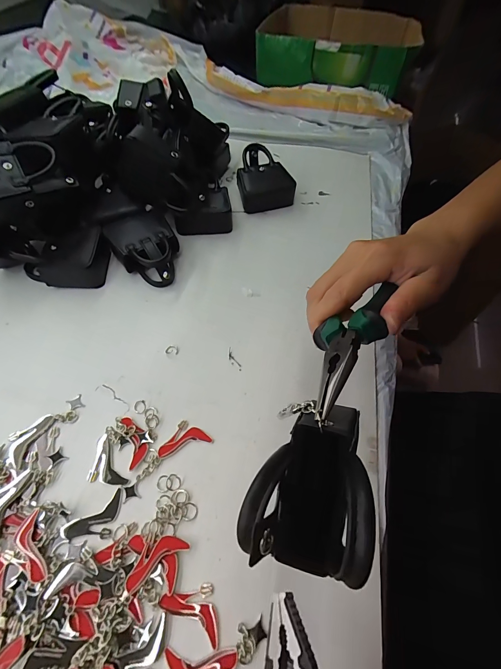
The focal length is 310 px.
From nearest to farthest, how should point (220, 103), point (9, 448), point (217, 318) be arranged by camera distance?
point (9, 448)
point (217, 318)
point (220, 103)

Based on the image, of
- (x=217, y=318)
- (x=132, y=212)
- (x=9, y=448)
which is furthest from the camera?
(x=132, y=212)

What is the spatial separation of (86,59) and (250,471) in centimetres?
93.2

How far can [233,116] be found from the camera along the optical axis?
2.079 feet

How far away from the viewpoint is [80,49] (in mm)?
683

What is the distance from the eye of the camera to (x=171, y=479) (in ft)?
0.843

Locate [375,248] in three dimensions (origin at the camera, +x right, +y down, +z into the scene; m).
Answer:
(0.088, -0.060, 0.216)

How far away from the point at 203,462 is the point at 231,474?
0.084ft

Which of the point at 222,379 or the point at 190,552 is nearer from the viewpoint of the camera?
the point at 190,552

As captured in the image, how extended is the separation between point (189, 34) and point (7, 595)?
1.100 m

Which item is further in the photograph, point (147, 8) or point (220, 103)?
point (147, 8)

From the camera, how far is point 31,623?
0.661 feet

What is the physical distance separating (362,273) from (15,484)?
0.313m

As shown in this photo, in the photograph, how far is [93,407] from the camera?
11.46 inches

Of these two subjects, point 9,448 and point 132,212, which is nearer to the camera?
point 9,448

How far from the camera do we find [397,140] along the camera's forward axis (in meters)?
0.559

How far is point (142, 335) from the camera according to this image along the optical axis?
0.333 meters

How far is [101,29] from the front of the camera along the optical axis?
75.3 centimetres

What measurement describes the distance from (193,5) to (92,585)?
3.702 ft

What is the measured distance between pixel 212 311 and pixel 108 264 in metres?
0.148

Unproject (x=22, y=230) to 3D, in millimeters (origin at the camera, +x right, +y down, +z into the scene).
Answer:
(-264, -121, 357)

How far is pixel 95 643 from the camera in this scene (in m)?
0.199

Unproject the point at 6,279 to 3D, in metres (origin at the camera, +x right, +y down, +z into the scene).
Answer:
(-0.296, -0.066, 0.374)
